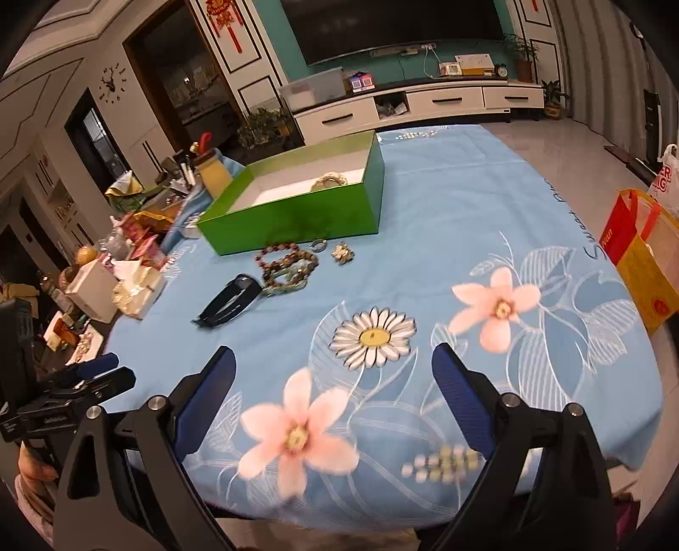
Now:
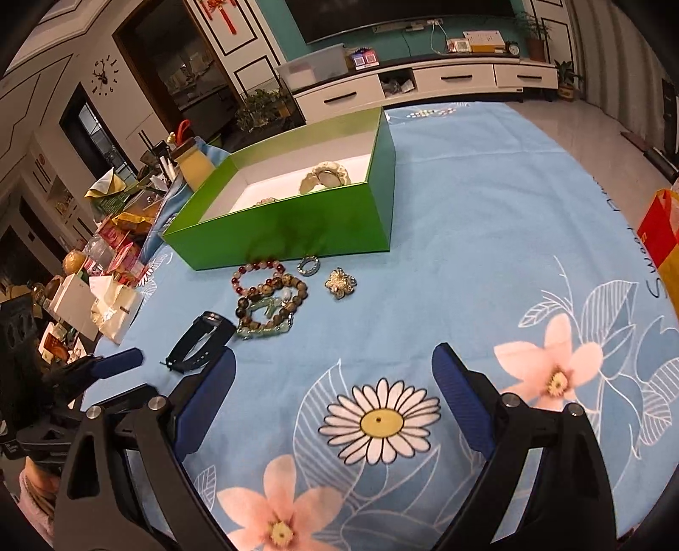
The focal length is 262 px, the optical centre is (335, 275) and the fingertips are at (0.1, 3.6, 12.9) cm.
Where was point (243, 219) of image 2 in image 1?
[264, 214]
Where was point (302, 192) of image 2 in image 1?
[314, 191]
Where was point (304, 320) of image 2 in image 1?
[315, 279]
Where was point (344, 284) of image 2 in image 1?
[346, 252]
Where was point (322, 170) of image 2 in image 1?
[327, 178]
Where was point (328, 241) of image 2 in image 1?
[333, 229]
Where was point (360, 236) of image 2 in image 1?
[357, 224]
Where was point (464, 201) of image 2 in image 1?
[435, 200]
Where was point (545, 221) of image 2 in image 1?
[496, 210]
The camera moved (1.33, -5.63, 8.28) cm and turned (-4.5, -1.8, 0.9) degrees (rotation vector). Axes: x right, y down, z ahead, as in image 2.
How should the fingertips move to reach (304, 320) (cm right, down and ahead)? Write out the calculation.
In image 1: (315, 279)
Lens distortion: small
Corrected for the turn = (315, 279) rotated by (4.5, 1.8, -0.9) degrees = (323, 259)
Disparity in y = 259 - 320 = -61 px
Pixels from centre = 259 - 275 = -16 px
Depth = (focal length · move down - pixels from centre · move ahead) / disparity = (262 · (-5.63) - (-16) · 8.28) / (-61) = (-1475.06 - (-132.48)) / (-61) = -1342.58 / (-61) = 22.0 cm
Right of the camera = (x - centre x) · depth / focal length = (304 - 335) · 22.0 / 262 = -2.6 cm
Down from the camera = (y - centre y) · depth / focal length = (320 - 275) · 22.0 / 262 = 3.8 cm
From the fingertips = (right, down, depth) - fingertips = (-2.6, 3.8, 22.0) - (0.1, 3.6, 12.9) = (-2.7, 0.2, 9.1) cm
Between the fingers? no
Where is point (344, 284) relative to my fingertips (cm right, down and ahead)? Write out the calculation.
In image 1: (346, 252)
Lens distortion: small
Corrected for the turn = (346, 252) rotated by (4.5, 1.8, -0.9) degrees = (354, 231)
Disparity in y = 231 - 284 = -53 px
Pixels from centre = 231 - 275 = -44 px
Depth = (focal length · move down - pixels from centre · move ahead) / disparity = (262 · (-5.63) - (-44) · 8.28) / (-53) = (-1475.06 - (-364.32)) / (-53) = -1110.74 / (-53) = 21.0 cm
Right of the camera = (x - centre x) · depth / focal length = (344 - 335) · 21.0 / 262 = 0.7 cm
Down from the camera = (y - centre y) · depth / focal length = (284 - 275) · 21.0 / 262 = 0.7 cm
From the fingertips = (right, down, depth) - fingertips = (0.7, 0.7, 21.0) - (0.1, 3.6, 12.9) = (0.6, -2.9, 8.1) cm
Between the fingers? no
